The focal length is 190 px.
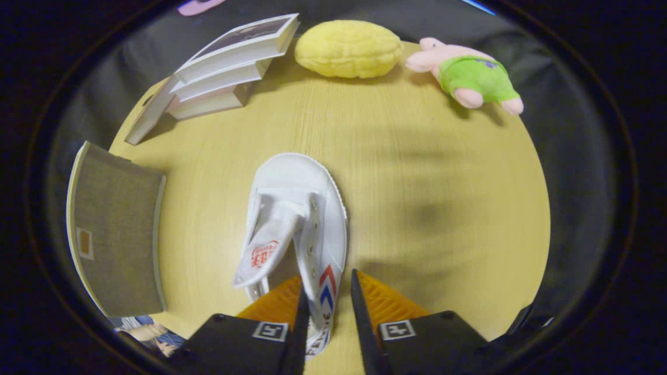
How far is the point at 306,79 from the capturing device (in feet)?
0.906

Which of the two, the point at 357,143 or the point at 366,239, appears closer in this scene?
the point at 366,239

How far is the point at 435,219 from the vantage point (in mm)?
182

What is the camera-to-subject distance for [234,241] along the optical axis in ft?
0.612

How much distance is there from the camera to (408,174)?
0.666 ft

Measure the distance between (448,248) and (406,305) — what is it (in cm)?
11.9

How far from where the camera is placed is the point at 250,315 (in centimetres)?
7.3

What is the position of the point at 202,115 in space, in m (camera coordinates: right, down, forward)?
(-0.231, -0.152, 0.260)

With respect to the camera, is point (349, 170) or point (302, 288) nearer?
point (302, 288)

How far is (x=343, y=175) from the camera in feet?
0.679

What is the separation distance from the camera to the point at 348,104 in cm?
24.7

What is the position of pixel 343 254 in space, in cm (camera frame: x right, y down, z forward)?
(0.8, 6.8, 16.0)

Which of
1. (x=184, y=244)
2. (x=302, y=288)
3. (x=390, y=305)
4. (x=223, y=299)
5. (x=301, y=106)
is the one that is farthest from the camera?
(x=301, y=106)

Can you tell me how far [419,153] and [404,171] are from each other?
3.6cm

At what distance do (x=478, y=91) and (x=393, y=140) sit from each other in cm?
16.6

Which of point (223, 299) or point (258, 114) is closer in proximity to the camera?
point (223, 299)

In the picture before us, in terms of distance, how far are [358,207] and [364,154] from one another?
0.235ft

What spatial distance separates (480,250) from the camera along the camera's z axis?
163 mm

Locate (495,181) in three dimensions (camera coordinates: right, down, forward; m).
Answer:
(0.218, -0.014, 0.192)

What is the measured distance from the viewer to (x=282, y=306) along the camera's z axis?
0.085 m

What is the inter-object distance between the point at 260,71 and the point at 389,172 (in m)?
0.241

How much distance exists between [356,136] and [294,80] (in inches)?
7.01

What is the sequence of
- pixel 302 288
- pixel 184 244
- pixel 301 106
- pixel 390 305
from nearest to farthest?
pixel 390 305 → pixel 302 288 → pixel 184 244 → pixel 301 106
